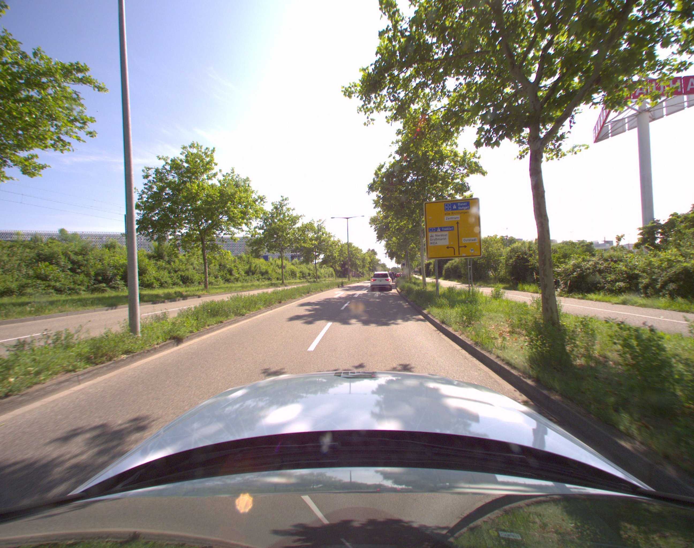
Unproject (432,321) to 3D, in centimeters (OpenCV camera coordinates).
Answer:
(242, 145, 782)

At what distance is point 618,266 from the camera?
11910 millimetres

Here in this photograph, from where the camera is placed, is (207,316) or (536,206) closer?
(536,206)

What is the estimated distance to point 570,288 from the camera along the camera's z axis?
1409 cm

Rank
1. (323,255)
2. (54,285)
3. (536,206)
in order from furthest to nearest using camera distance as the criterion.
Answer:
(323,255)
(54,285)
(536,206)

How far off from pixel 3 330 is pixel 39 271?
72.2 feet

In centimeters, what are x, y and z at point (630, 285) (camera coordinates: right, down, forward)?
(1208, 54, 1126)

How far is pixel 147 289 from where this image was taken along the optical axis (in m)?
28.9

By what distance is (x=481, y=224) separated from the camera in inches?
550

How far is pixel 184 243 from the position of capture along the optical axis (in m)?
24.4

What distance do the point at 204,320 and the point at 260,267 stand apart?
176 feet

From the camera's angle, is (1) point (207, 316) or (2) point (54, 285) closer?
(1) point (207, 316)

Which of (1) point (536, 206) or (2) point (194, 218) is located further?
(2) point (194, 218)

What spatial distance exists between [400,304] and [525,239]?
14.2 meters

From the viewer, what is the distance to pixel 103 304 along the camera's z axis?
42.4 feet

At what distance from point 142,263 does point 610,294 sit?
40272 mm

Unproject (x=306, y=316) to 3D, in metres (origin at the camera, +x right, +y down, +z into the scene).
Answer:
(-1.67, 1.59, 9.55)

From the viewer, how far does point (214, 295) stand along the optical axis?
19979 mm

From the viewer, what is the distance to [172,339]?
5.61m

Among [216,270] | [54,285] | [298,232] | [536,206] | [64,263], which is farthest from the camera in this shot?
[216,270]

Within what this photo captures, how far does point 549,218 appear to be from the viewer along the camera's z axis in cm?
539

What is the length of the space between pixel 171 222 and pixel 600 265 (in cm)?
2997

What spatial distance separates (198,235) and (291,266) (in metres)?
52.3
